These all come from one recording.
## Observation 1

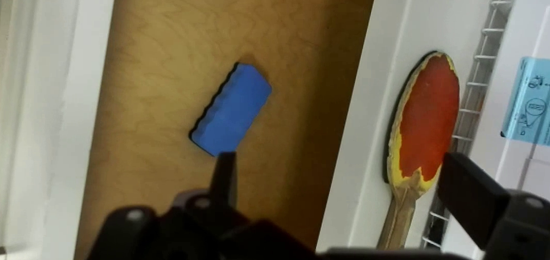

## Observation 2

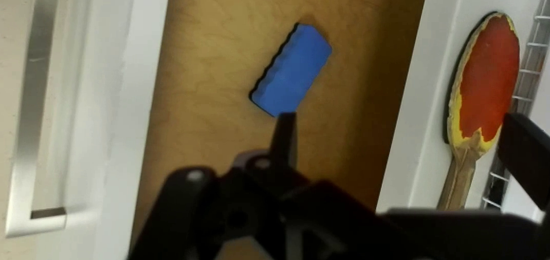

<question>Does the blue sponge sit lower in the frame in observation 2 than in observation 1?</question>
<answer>no</answer>
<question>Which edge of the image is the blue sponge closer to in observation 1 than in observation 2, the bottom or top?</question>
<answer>bottom</answer>
